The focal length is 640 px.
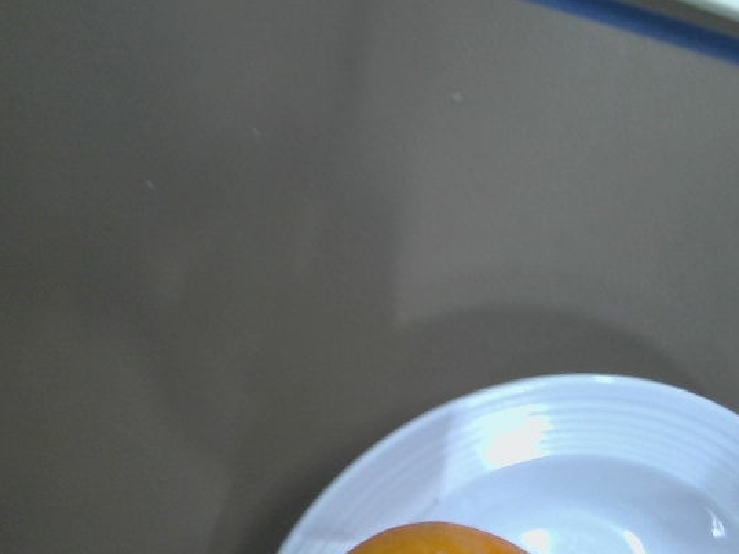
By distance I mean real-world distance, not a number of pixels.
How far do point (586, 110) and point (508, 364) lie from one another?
102mm

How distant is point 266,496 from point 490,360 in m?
0.098

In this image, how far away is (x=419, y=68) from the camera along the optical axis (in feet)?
0.765

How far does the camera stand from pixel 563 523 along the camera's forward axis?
0.240 m

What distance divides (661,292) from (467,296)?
78mm

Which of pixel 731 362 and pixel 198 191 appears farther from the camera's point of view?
pixel 731 362

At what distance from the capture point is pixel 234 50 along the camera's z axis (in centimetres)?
22.8

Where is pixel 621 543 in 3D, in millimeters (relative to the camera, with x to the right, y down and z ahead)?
(96, 102, 243)

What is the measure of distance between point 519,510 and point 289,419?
9.0cm

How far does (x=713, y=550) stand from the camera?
0.233 metres

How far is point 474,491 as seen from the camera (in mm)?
221

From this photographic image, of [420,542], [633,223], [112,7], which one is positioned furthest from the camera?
[633,223]

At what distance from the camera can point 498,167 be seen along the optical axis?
238 millimetres

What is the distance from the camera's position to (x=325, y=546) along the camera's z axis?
208mm

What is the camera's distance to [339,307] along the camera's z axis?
23.7 cm

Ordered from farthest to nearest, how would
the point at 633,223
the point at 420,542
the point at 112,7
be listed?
the point at 633,223 → the point at 112,7 → the point at 420,542

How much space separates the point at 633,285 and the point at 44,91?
227 millimetres

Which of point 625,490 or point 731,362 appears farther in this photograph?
point 731,362

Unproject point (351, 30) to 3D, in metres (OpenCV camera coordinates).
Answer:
(-0.006, -0.089, 0.230)

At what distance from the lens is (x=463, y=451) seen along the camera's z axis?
0.213 metres

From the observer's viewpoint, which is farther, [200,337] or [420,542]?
[200,337]

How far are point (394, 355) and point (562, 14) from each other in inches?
5.63

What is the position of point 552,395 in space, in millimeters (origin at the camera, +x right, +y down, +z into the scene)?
(61, 39, 212)
